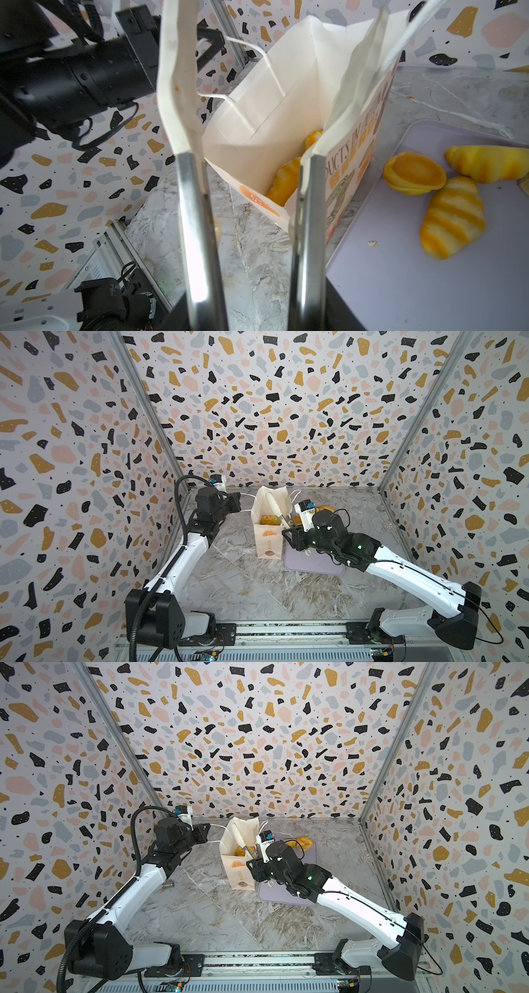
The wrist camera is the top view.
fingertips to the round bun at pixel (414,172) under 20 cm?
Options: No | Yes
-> No
